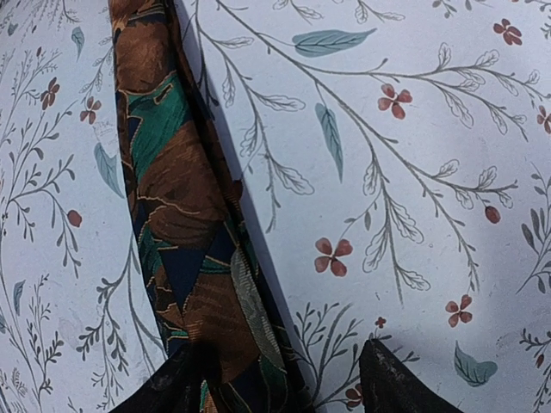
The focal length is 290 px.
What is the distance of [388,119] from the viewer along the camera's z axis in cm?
10.0

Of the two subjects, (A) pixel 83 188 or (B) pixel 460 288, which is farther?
(A) pixel 83 188

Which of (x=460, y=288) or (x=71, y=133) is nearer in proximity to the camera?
(x=460, y=288)

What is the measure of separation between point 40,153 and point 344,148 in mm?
160

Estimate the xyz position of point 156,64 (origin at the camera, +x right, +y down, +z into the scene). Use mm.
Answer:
(-50, -58, 105)

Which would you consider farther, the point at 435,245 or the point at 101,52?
the point at 101,52

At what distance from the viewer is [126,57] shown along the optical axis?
109 millimetres

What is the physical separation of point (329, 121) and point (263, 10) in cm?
6.2

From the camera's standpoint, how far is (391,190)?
0.323ft

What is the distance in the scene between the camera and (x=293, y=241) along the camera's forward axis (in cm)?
10.3

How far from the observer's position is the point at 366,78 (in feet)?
0.336

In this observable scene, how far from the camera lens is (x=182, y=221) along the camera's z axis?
0.320 feet

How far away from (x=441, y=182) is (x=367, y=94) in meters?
0.043

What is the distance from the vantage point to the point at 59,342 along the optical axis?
11.8 cm

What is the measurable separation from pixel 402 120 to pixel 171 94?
0.088 m

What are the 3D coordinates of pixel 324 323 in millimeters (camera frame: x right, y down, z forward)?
(17, 43, 99)

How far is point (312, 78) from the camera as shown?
106 mm

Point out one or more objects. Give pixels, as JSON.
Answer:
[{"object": "tie", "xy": [173, 198]}]
